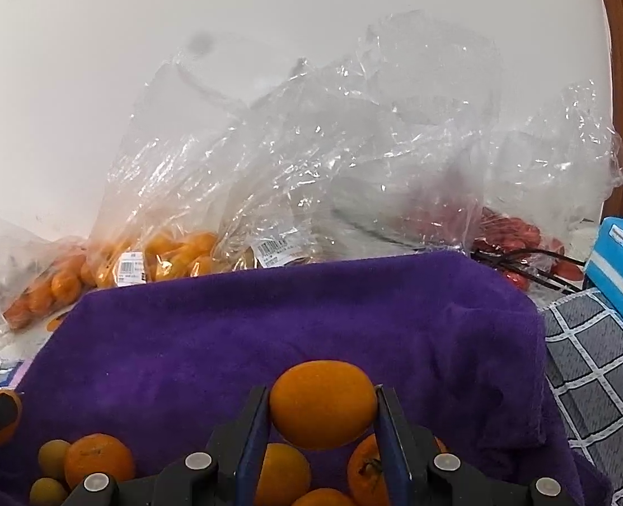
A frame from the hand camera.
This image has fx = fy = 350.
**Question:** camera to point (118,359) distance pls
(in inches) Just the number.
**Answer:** 9.1

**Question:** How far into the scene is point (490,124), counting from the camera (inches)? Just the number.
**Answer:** 8.2

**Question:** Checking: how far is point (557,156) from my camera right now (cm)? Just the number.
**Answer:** 28.7

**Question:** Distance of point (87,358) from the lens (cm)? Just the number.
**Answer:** 22.6

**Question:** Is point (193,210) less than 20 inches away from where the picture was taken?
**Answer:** yes

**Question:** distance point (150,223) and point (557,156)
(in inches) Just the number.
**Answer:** 16.8

